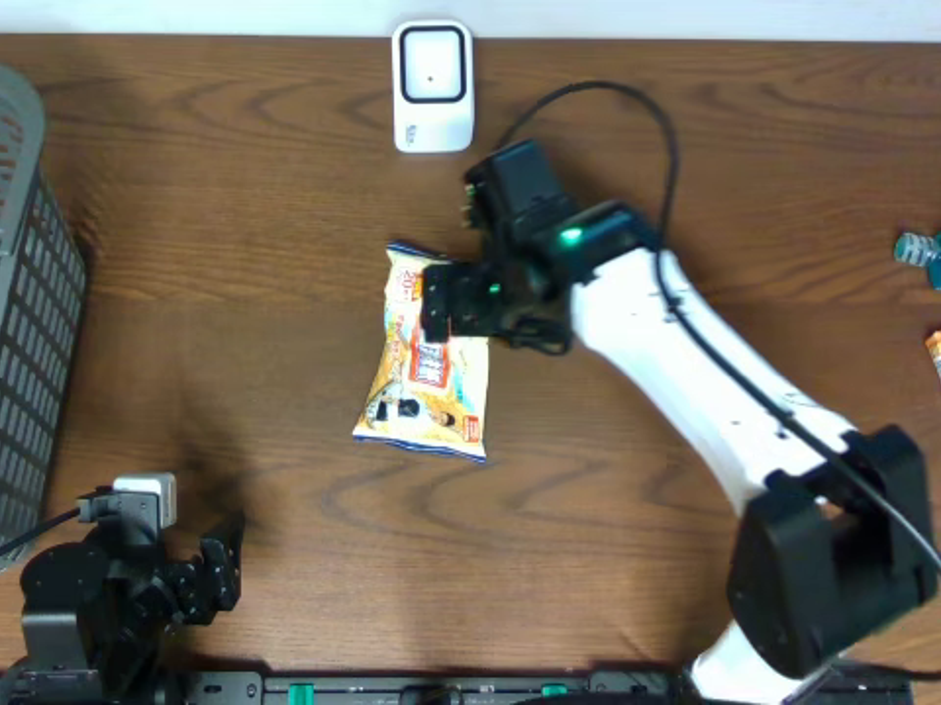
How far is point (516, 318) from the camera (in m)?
0.711
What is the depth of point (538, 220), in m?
0.637
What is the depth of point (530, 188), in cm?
63.8
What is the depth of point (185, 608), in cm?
71.3
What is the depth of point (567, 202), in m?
0.641
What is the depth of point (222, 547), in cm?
70.6
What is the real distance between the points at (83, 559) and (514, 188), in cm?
39.3
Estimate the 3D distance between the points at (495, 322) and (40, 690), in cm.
43.3
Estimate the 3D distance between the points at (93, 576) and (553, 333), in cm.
41.1
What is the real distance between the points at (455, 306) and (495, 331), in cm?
4.0
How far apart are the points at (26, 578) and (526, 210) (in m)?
0.423
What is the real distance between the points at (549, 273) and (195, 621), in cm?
39.7
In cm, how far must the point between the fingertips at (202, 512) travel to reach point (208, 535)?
8.3
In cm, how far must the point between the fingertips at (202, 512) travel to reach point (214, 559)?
8.9
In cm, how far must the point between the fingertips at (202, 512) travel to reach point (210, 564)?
8.9
